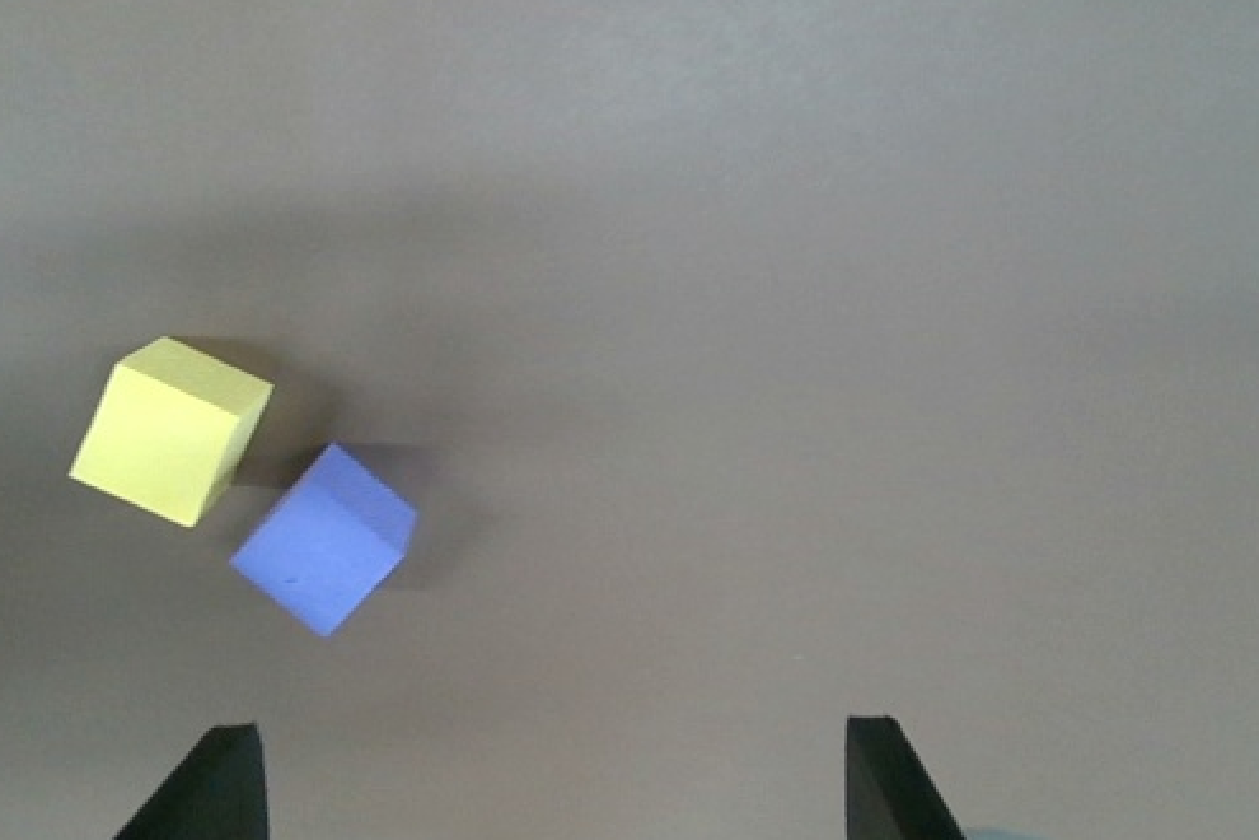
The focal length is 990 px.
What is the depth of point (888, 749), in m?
0.134
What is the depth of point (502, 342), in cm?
51.8
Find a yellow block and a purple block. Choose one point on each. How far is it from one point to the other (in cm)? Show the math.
Yellow block: pixel (176, 413), depth ≈ 45.3 cm
Purple block: pixel (329, 540), depth ≈ 47.5 cm
Difference across the image ≈ 8.9 cm
Depth difference = 47.5 − 45.3 = 2.2 cm
Total distance = √(difference across the image² + depth difference²) = √(8.9² + 2.2²) = 9.2 cm
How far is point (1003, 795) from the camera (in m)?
0.613
